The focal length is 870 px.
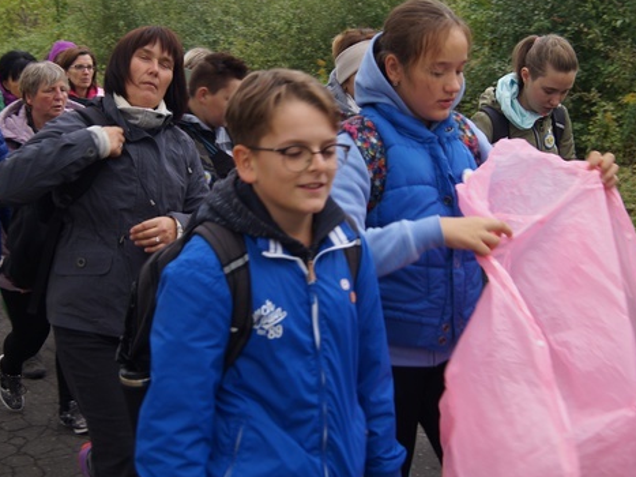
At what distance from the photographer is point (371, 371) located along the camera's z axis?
7.59 ft

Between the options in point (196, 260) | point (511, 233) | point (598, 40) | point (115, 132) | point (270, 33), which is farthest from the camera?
point (270, 33)

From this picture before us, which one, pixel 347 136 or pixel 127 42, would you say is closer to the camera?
pixel 347 136

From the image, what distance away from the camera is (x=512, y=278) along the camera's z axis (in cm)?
255

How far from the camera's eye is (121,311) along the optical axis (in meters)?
3.17

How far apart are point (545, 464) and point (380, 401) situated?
44 centimetres

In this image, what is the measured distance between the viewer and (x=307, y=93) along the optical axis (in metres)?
2.10

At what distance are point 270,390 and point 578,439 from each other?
2.63ft

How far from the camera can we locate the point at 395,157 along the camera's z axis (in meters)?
2.66

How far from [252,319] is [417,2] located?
1230 millimetres

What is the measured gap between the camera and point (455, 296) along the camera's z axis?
2.71m

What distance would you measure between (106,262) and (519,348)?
1.58m

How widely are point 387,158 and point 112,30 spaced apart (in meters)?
16.3

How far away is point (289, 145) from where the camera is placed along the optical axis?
6.79 feet

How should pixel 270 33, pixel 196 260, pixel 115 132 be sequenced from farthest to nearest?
1. pixel 270 33
2. pixel 115 132
3. pixel 196 260

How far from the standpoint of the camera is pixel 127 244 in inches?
125

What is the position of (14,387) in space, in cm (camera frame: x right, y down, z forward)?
(-187, 92, 528)

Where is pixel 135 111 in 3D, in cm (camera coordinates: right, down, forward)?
(-69, -48, 322)

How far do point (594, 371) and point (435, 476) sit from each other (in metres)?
2.23

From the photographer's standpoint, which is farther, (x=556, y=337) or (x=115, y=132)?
(x=115, y=132)

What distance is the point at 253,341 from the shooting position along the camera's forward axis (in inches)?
80.3

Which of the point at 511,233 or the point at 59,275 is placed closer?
the point at 511,233

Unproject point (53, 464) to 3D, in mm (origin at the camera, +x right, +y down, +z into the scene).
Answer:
(-1406, 1199, 4586)
